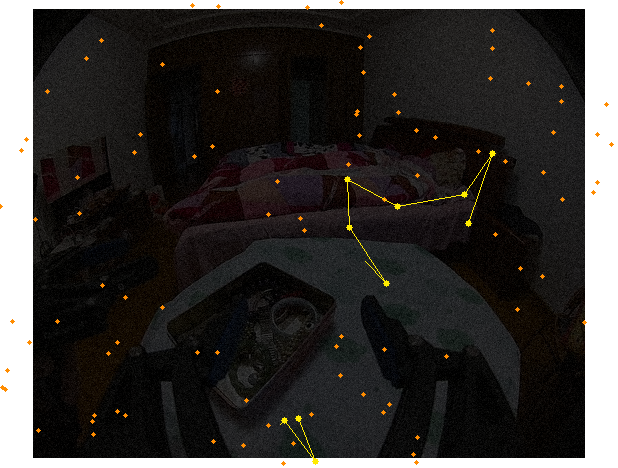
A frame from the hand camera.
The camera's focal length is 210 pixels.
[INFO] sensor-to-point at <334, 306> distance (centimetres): 27
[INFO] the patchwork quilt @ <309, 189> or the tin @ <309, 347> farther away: patchwork quilt
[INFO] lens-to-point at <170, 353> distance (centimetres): 7
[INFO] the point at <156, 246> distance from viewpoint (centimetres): 158
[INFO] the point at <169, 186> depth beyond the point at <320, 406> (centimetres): 293
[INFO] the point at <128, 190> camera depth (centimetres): 146
